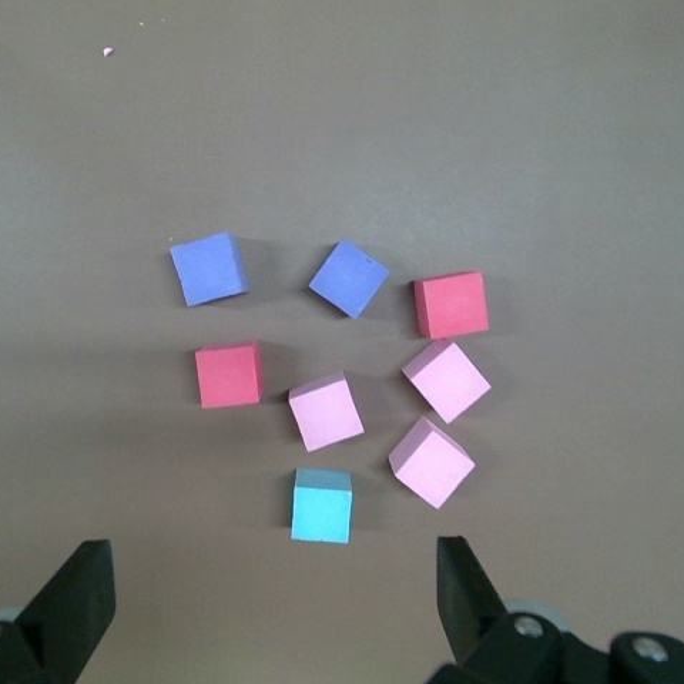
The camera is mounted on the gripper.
What direction, left or right, puts the gripper in line with the light blue block at 324,492? -> right
In 3D, how far are the fingertips from the purple block at 431,462 (centimetres)? -> 43.5
What left-right shift would put the TCP in line with the red block at 228,369 (centimetres)? Count left as positive. -> 7.1
